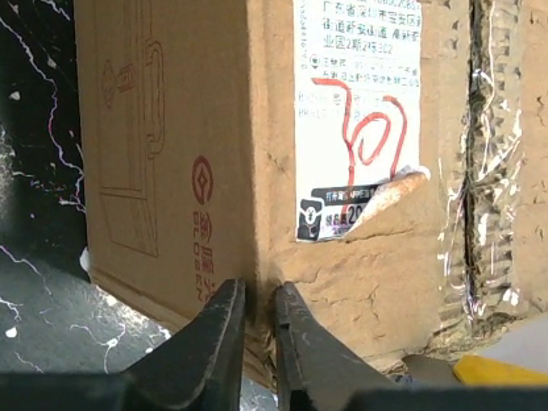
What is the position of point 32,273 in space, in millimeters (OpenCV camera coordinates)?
(-133, 37, 277)

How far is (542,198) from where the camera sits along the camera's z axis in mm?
220

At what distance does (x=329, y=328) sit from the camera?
156 mm

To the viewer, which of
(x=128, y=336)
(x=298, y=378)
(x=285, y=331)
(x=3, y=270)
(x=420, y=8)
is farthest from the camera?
(x=128, y=336)

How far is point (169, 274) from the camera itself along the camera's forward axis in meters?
0.192

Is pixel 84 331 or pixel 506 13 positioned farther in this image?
pixel 84 331

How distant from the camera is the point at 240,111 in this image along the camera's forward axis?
14.1 centimetres

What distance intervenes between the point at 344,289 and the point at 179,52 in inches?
3.71

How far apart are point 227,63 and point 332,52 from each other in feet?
0.100

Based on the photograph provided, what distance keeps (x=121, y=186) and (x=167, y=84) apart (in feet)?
0.224

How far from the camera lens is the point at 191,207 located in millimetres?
172

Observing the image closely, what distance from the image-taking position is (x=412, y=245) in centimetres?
17.4

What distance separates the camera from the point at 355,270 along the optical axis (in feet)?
0.526

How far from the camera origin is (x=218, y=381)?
3.07 inches

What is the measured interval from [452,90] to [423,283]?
0.068 meters

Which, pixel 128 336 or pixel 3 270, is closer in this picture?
pixel 3 270

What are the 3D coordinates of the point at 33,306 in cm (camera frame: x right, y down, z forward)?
(-13.3, 5.6, 27.8)

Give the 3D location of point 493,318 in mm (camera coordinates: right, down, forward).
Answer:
(86, 44, 201)

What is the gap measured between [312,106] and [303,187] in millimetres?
23

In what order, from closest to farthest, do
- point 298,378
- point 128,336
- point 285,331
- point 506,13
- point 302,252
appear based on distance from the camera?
1. point 298,378
2. point 285,331
3. point 302,252
4. point 506,13
5. point 128,336

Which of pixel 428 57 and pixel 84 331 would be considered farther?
pixel 84 331

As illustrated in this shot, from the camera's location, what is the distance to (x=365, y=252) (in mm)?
162

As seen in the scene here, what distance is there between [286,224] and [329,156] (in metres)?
0.024
